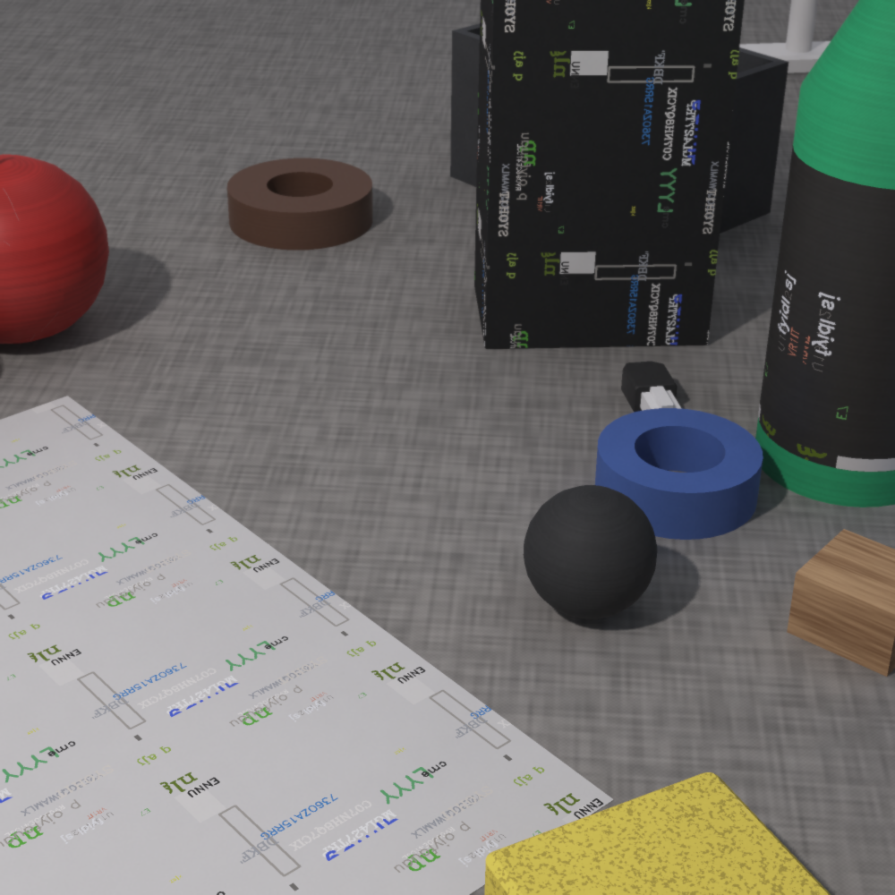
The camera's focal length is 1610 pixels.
Q: How far is the ball located at (590, 551) from me, looking through this camera (cm)?
A: Approximately 48.7cm
Q: Can you tell me which is farther away, the point at (617, 163) or the point at (767, 79)?
A: The point at (767, 79)
Q: the depth at the plug located at (648, 386) (cm)?
A: Approximately 62.2cm
Q: The point at (344, 869) — depth (cm)?
A: Approximately 42.0cm
Q: If you stretched a string from the ball located at (590, 551) straight to the plug located at (648, 386), how long would it be (cm)?
A: Approximately 14.9cm
Q: What's the z-distance of the point at (460, 843) from the camera (cm)?
A: Approximately 42.8cm
Q: the depth at the point at (318, 168) (cm)?
A: Approximately 79.3cm
